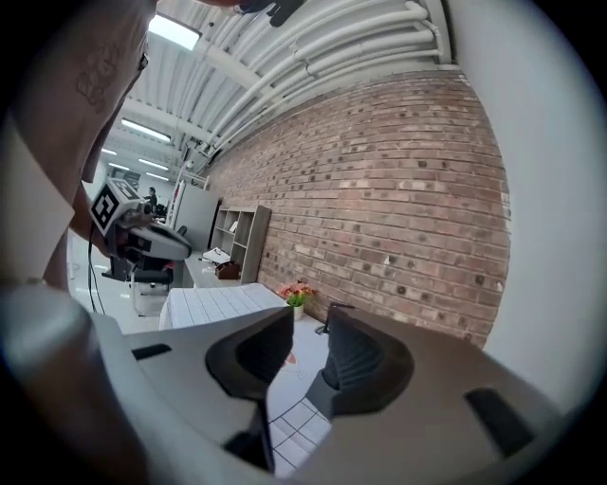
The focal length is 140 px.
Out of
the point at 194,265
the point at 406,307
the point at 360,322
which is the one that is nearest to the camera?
the point at 360,322

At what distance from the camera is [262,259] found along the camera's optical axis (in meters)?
1.102

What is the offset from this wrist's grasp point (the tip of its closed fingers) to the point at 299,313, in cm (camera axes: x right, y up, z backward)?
(-3.9, -32.5, -56.5)

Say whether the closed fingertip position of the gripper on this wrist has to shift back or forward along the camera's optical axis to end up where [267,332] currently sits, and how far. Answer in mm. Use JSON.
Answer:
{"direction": "back", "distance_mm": 30}

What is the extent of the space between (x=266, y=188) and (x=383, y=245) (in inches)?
41.59

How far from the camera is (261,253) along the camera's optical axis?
1.100 meters

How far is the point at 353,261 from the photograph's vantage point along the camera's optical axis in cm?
67.0

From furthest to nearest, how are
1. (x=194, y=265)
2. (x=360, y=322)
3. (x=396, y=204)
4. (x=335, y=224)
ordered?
(x=194, y=265), (x=335, y=224), (x=396, y=204), (x=360, y=322)

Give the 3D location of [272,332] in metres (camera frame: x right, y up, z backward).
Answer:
(-0.023, -0.062, -0.082)

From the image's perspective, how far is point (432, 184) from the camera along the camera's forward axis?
0.492 meters

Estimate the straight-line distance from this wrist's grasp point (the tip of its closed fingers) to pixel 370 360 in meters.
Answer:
0.063

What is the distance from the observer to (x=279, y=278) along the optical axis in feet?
3.134

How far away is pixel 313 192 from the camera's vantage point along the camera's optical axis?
0.889m

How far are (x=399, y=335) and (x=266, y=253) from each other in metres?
1.087

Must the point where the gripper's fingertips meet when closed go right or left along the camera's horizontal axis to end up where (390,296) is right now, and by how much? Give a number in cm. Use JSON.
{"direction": "right", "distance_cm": 36.0}

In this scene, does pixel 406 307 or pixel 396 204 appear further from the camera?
pixel 396 204

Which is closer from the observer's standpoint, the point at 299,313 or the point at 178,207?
the point at 299,313

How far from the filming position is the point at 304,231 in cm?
88.0

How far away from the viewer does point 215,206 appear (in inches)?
71.49

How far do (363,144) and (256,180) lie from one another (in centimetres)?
107.9

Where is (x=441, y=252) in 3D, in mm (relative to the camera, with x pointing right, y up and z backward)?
(531, -58, -449)

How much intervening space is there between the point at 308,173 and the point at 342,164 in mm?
255

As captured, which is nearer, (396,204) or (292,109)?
(396,204)

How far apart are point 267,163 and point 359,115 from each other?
929 mm

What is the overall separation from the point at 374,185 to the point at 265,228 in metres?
0.819

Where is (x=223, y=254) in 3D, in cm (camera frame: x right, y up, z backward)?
(-85.2, -16.5, -131.1)

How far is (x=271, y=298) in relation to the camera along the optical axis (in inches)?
33.03
